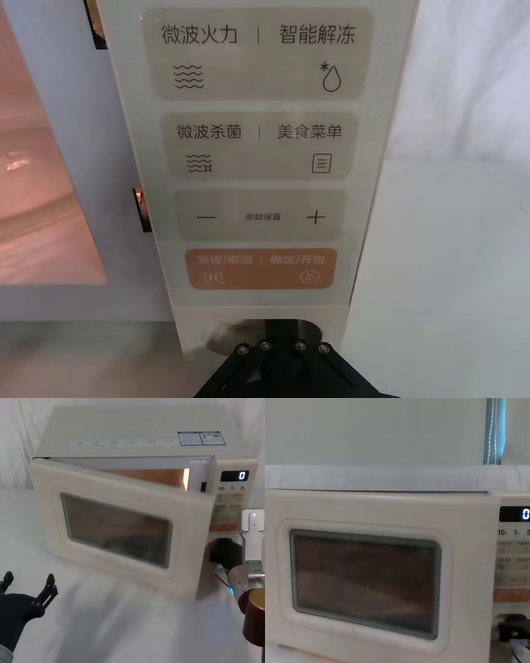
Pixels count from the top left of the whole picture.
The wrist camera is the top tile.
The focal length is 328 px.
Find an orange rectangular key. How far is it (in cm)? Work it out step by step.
Position in the image: (261, 268)
Edges: (187, 269), (335, 268)
Apparent size = sqrt((335 - 187)**2 + (269 - 268)**2) = 148 px
Physical size ~ 5.9 cm
Depth = focal length * physical size / apparent size = 328 * 5.9 / 148 = 13.1 cm
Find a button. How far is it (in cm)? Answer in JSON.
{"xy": [218, 336], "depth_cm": 15.7}
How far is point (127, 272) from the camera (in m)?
0.164
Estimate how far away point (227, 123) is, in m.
0.096
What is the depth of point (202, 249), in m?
0.124
